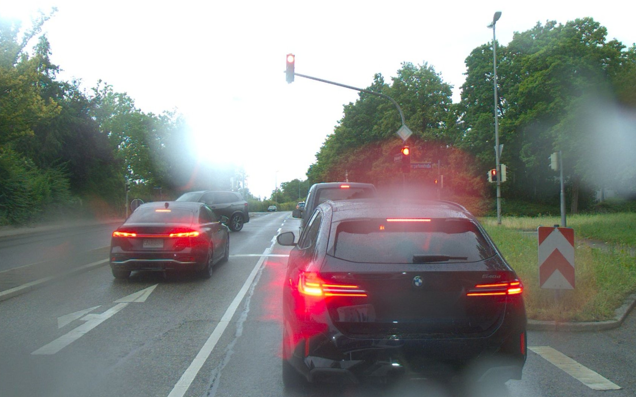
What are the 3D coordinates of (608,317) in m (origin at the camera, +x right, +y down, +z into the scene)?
(3.52, 1.37, 7.29)

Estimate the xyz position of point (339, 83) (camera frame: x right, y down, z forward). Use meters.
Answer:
(0.70, -3.59, 19.83)

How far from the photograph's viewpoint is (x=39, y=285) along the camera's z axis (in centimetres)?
1026

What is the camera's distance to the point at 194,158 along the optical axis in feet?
258

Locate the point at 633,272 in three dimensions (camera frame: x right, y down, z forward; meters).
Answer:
(4.88, 1.10, 9.32)

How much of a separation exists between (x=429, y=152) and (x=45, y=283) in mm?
50154

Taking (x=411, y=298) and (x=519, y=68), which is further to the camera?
(x=519, y=68)

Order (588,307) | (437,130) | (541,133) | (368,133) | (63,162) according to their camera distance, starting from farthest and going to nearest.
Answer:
(368,133)
(437,130)
(541,133)
(63,162)
(588,307)

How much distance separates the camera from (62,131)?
121 feet

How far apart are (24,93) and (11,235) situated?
665 centimetres

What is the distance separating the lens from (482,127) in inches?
1888

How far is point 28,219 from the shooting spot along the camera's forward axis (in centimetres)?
3233

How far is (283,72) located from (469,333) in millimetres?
16176

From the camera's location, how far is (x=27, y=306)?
870cm

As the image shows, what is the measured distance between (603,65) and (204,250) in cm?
4004

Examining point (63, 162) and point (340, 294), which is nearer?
point (340, 294)

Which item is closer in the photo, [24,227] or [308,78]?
[308,78]

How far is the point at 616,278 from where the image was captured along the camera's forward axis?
895 centimetres

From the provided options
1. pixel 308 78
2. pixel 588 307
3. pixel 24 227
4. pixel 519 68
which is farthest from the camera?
pixel 519 68

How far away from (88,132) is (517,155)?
1337 inches

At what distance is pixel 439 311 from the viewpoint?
4.09m

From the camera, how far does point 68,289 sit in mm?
10477

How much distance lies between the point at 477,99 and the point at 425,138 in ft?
22.2
